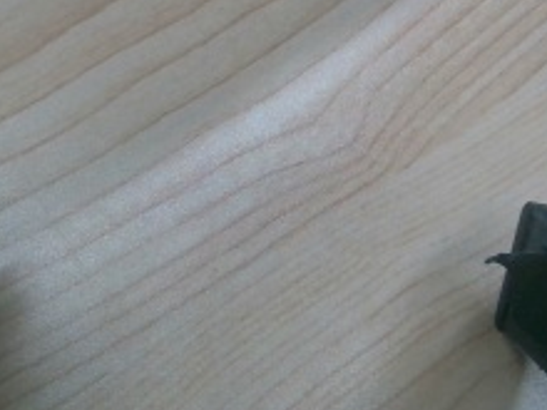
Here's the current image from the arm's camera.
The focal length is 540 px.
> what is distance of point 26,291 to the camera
approximately 9.6 centimeters
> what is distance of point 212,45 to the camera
approximately 12.4 centimeters
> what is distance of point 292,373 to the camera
approximately 9.8 centimeters
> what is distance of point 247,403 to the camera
approximately 9.5 centimeters
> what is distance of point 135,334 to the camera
approximately 9.6 centimeters
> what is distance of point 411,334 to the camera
approximately 10.5 centimeters
